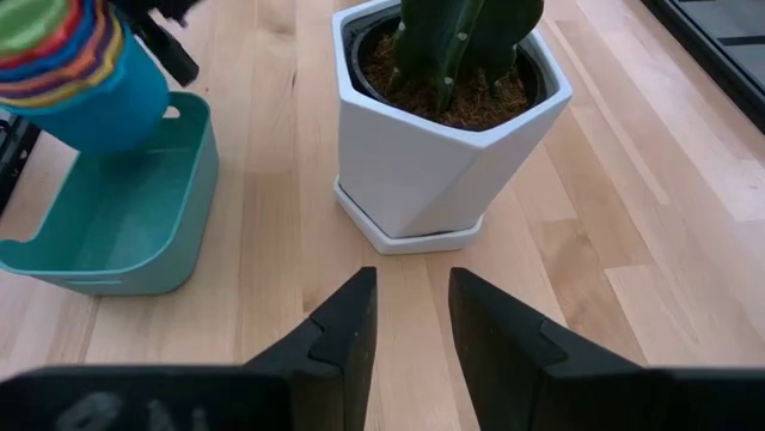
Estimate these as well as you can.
Distance from the claw tips to the basket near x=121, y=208 is estimated at thirty centimetres.
